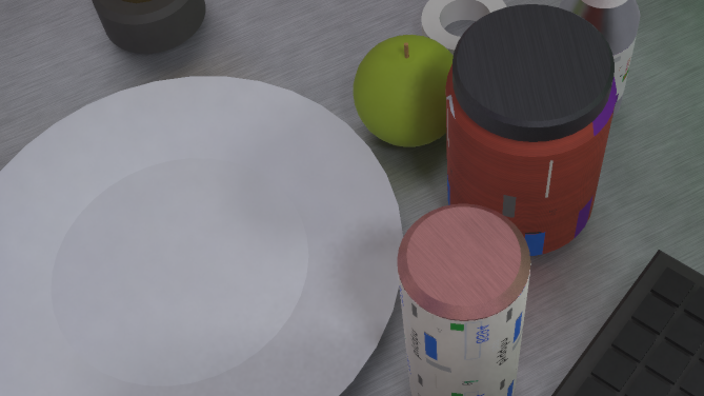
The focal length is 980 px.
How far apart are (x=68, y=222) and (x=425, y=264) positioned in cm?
26.6

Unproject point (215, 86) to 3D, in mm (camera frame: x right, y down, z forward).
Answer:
(-83, -68, 600)

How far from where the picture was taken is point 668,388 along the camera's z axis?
469 mm

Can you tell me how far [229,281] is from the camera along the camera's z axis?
0.54 metres

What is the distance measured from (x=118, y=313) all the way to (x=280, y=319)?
0.292ft

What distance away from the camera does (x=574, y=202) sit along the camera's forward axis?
494 millimetres

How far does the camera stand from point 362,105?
1.811 ft

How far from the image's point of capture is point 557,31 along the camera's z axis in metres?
0.46

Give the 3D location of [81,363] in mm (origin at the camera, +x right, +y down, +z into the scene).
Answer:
(-142, 87, 519)

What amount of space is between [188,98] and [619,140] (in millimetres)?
259

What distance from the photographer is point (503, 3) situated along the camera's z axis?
2.005 ft

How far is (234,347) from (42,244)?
13.1 cm

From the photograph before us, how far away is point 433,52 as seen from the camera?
545 mm

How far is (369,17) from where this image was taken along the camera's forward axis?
2.102 feet

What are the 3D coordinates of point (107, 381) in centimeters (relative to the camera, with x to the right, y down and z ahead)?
(-12.7, 9.5, 51.1)

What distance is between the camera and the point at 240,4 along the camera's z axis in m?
0.66
